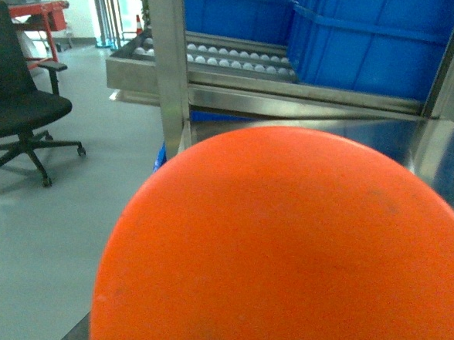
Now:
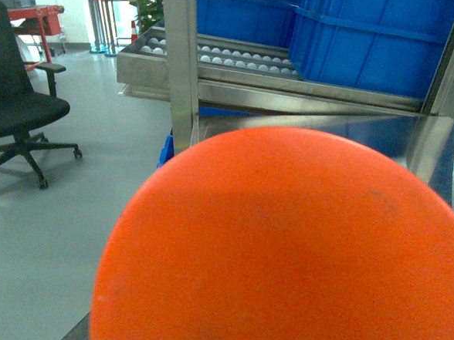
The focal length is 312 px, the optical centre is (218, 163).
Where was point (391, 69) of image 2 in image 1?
[391, 70]
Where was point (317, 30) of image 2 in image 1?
[313, 30]
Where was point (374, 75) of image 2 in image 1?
[373, 76]
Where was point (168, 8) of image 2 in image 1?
[154, 11]
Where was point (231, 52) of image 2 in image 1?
[228, 51]
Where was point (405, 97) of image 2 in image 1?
[405, 100]
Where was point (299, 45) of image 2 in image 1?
[297, 44]
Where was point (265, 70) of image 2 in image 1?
[261, 71]
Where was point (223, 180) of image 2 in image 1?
moved
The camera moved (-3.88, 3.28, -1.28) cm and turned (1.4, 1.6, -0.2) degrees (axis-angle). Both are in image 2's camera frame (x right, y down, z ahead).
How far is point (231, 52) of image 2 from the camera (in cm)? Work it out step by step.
In image 1: (228, 51)
Lens distortion: small
Without the rotation = (228, 51) rotated by (-1.4, -1.6, 0.2) degrees = (220, 60)
Shift in x = 220 - 231 = -11 px
Pixels from centre = 220 - 218 = 2 px
Depth = (focal length * move right - pixels from centre * move ahead) / shift = (312 * (-3.88) - 2 * (-1.28)) / (-11) = (-1210.56 - (-2.56)) / (-11) = -1208 / (-11) = 109.8 cm
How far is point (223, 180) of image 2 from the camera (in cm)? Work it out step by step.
In image 1: it moved, so can't triangulate
Depth: about 7.0 cm
